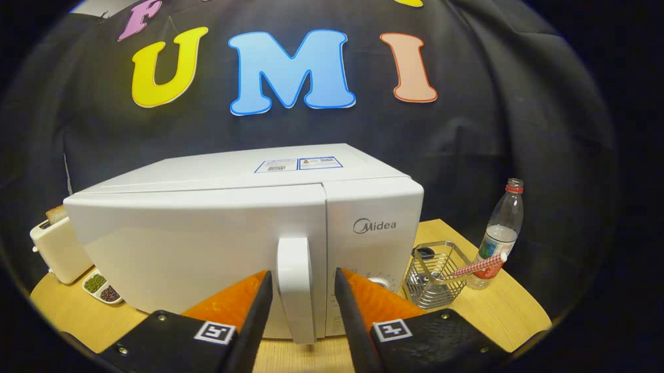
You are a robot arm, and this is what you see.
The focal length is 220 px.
<question>Tell me how far into the scene the spot at pixel column 230, row 277 sits, measured from the camera. Round it.</question>
<answer>14 centimeters.</answer>
<question>depth from camera for the vertical door handle at column 296, row 287
Round it.</question>
<answer>12 centimeters.</answer>
<question>What is the distance between the vertical door handle at column 296, row 287 and the white microwave at column 246, row 231, measured point to point? Round it.</question>
<answer>5 centimeters.</answer>
<question>Is it the spot at pixel column 220, row 198 or the spot at pixel column 157, row 97 that's farther from the camera?</question>
<answer>The spot at pixel column 157, row 97.</answer>
<question>how much farther is the spot at pixel column 264, row 58 compared to the white microwave at column 246, row 231
Round it.</question>
<answer>35 centimeters.</answer>
